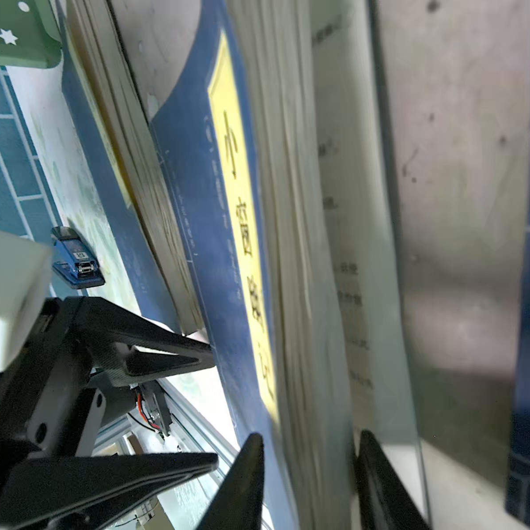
For a viewer looking at a mirror reflection of this photo, which item sits on the right-hand side, the yellow label @ (240, 217) or the blue stapler @ (78, 267)?
Answer:
the blue stapler
If this were one lens of a stereo pair, which would show the smaller disparity between left and right images: the blue stapler @ (78, 267) or the yellow label @ (240, 217)?
Answer:
the blue stapler
A robot reported the yellow label @ (240, 217) as the more distant object compared with the blue stapler @ (78, 267). Was that report accurate?
Answer:
no
Which side should I shove the blue stapler @ (78, 267) from, left or right, so it slides out of the frame across the closer side edge?
Answer:
right
